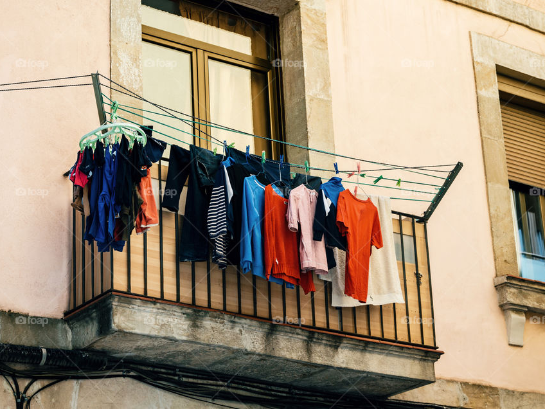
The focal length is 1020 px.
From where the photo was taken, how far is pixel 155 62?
941cm

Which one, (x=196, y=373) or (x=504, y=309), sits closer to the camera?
(x=196, y=373)

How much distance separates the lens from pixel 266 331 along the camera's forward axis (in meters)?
7.80

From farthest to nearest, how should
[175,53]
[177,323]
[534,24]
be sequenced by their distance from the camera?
[534,24]
[175,53]
[177,323]

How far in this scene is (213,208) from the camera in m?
7.74

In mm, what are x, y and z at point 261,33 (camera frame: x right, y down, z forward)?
(-113, -1726, 10282)

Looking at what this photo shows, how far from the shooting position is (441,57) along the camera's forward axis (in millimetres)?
10689

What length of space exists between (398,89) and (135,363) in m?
4.17

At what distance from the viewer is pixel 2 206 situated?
25.4 feet

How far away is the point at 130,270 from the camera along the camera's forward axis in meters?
7.34

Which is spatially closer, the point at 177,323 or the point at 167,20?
the point at 177,323

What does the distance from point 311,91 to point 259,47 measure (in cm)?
88

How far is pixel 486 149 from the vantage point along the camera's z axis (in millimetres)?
10500

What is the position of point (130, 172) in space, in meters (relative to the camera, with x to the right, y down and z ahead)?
(-1.02, -0.23, 7.32)

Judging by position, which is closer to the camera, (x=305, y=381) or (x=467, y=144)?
(x=305, y=381)

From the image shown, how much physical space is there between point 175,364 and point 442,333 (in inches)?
111

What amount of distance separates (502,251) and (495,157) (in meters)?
1.04

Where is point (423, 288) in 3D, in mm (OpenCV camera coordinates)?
(1317, 733, 8909)

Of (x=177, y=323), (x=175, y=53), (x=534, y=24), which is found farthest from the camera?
(x=534, y=24)

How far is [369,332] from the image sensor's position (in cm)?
839

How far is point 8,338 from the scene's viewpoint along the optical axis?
289 inches

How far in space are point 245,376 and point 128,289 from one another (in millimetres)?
1471

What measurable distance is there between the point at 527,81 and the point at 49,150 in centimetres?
566
